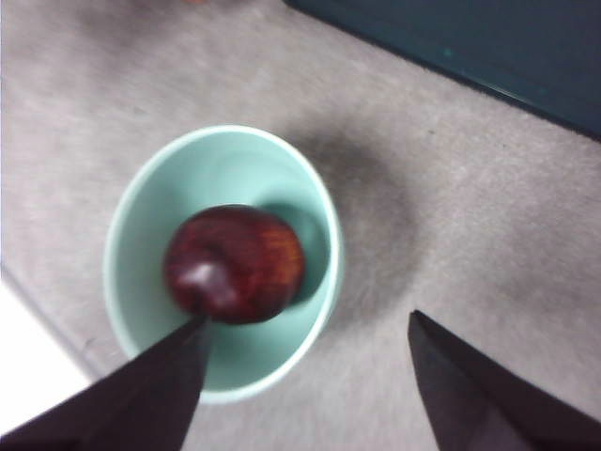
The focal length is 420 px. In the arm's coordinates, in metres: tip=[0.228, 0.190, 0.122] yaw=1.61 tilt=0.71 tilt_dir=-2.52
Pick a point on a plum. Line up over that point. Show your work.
Plum: at (234, 264)
Spot straight below the gripper: (390, 321)
Error right in the image ≈ -0.053 m
Error up in the image ≈ 0.023 m
Image right, in the arm's axes = (cos(yaw), sin(yaw)) = (cos(1.61), sin(1.61)) = (-0.039, 0.999)
Image up, in the arm's axes = (-sin(yaw), cos(yaw)) = (-0.999, -0.039)
Move = error right * image right + error up * image up = -0.053 * (-0.039, 0.999) + 0.023 * (-0.999, -0.039) = (-0.021, -0.054) m
New position = tip + move = (0.228, 0.190) + (-0.021, -0.054) = (0.207, 0.136) m
Length of the move = sqrt((-0.021)^2 + (-0.054)^2) = 0.058 m
Lined up to begin with (within 0.02 m)? 0.058 >= 0.02, so no
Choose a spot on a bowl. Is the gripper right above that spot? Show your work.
Bowl: at (141, 244)
Spot straight below the gripper: (390, 321)
Error right in the image ≈ -0.109 m
Error up in the image ≈ 0.035 m
Image right, in the arm's axes = (cos(yaw), sin(yaw)) = (cos(1.61), sin(1.61)) = (-0.039, 0.999)
Image up, in the arm's axes = (-sin(yaw), cos(yaw)) = (-0.999, -0.039)
Move = error right * image right + error up * image up = -0.109 * (-0.039, 0.999) + 0.035 * (-0.999, -0.039) = (-0.031, -0.110) m
New position = tip + move = (0.228, 0.190) + (-0.031, -0.110) = (0.197, 0.080) m
Length of the move = sqrt((-0.031)^2 + (-0.110)^2) = 0.114 m
Lined up (within 0.02 m)? 0.114 >= 0.02, so no
